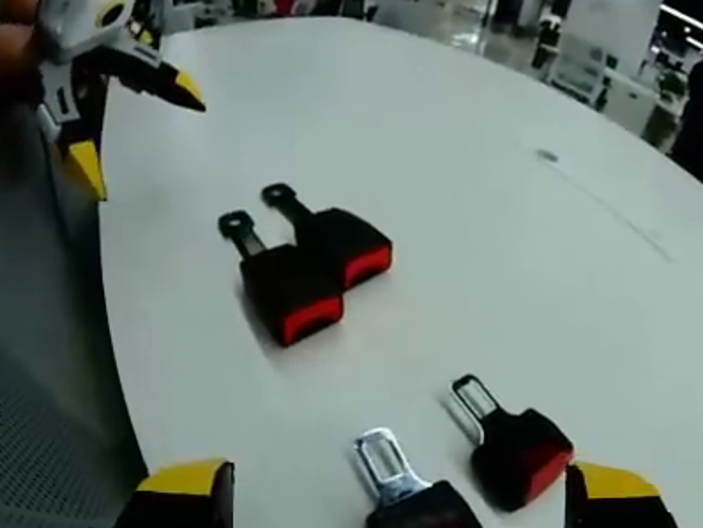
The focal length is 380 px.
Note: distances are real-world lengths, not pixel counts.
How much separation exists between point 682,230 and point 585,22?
15.240ft

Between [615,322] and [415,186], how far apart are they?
9.99 inches

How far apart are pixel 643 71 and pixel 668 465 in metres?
4.834

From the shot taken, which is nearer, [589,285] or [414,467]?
[414,467]

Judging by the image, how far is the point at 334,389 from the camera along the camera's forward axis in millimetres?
225

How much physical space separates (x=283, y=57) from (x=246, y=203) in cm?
66.0

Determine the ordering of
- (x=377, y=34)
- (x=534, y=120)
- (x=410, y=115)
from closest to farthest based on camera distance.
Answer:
(x=410, y=115) → (x=534, y=120) → (x=377, y=34)

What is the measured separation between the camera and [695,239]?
430 millimetres

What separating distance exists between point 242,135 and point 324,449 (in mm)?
418

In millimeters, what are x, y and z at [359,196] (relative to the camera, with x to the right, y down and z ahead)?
(8, -69, 381)

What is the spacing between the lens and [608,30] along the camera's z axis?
3.086 m

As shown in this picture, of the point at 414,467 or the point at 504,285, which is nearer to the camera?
the point at 414,467

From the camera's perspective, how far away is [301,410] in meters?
0.213

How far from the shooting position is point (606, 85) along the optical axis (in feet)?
7.213

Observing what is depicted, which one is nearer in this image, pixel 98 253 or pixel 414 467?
pixel 414 467

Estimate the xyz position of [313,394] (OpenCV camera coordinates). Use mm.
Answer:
(-24, 80, 221)

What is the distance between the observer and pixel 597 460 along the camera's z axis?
0.190 metres

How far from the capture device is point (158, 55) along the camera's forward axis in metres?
0.267

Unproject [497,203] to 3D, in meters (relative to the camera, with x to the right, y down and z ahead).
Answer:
(0.164, -0.070, 0.400)

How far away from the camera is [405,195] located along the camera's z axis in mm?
391

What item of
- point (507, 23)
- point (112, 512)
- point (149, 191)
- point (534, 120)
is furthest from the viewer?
point (507, 23)

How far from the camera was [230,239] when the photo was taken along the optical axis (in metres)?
0.319

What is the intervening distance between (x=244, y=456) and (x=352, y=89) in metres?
0.641
